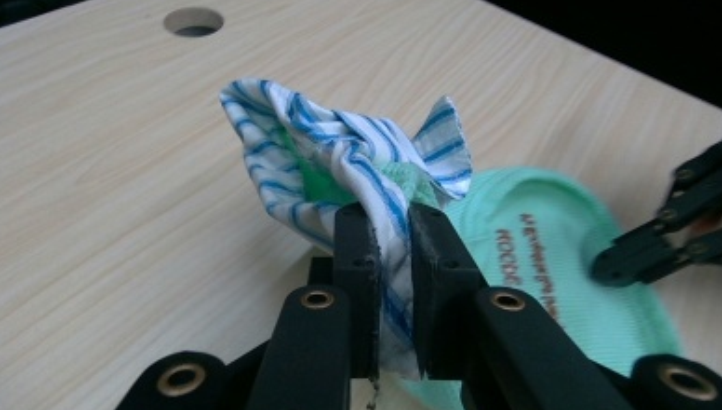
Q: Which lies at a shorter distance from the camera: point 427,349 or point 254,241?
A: Point 427,349.
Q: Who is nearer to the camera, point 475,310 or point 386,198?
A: Point 475,310.
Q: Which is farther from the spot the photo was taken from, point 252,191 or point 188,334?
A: Point 252,191.
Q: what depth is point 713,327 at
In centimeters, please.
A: 22.8cm.
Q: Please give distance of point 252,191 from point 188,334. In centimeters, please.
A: 9.0cm.
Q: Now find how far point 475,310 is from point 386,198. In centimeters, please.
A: 3.8cm.
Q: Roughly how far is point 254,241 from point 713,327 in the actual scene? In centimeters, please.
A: 26.1cm.
